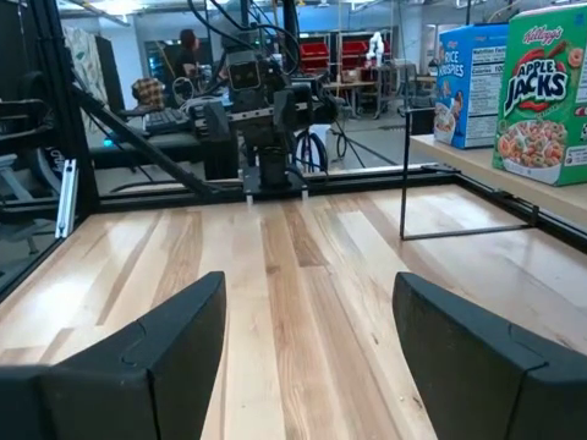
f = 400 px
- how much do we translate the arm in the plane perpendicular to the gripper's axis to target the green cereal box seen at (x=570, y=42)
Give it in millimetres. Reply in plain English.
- The move is 186 mm right and 77 mm up.
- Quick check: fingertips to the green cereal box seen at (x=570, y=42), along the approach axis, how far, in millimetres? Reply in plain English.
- Around 193 mm forward.
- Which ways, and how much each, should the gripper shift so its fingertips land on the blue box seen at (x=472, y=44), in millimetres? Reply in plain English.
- To get to the blue box seen at (x=472, y=44): 184 mm right, 85 mm up and 332 mm forward.
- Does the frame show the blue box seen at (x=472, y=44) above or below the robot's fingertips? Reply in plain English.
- The blue box seen at (x=472, y=44) appears above the robot's fingertips in the frame.
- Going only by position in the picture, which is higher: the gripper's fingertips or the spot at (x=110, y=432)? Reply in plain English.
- In the picture, the gripper's fingertips appear higher than the spot at (x=110, y=432).
